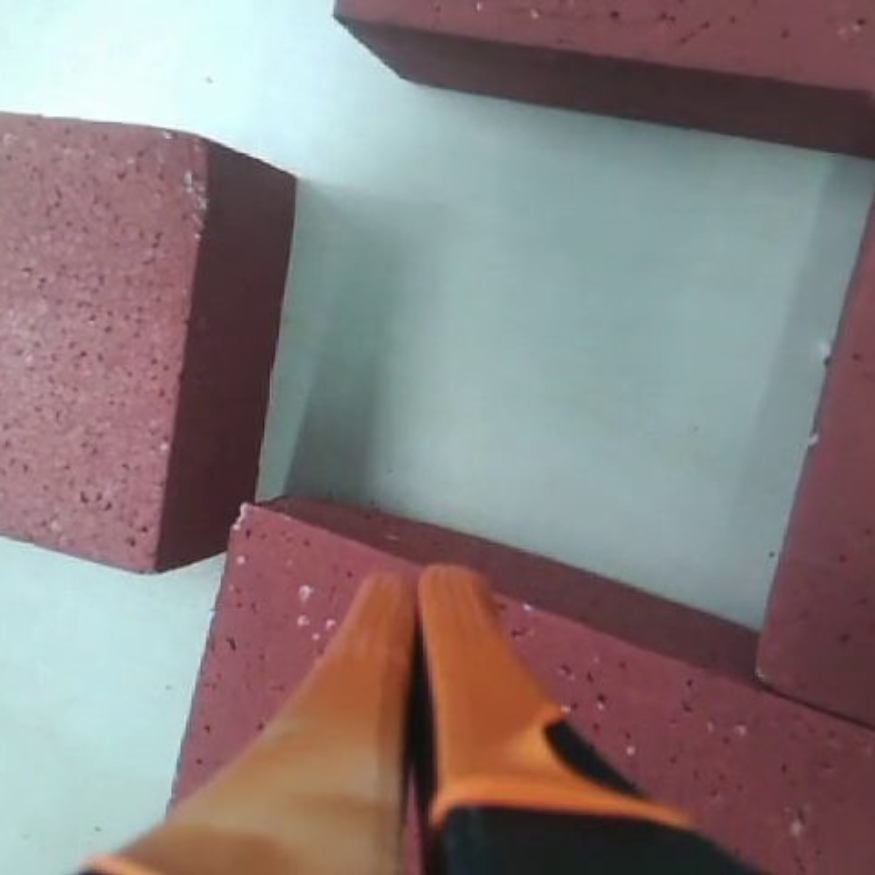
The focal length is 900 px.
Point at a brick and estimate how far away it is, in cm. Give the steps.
Position in the image: (66, 283)
Edges: (34, 542), (72, 120)
Apparent size = √((72 - 34)² + (542 - 120)²) = 424 px
Actual size ≈ 11.6 cm
Distance = focal length × actual size / apparent size = 900 × 11.6 / 424 = 24.6 cm
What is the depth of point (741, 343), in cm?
23.3
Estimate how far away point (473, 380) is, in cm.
25.9
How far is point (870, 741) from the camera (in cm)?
17.6
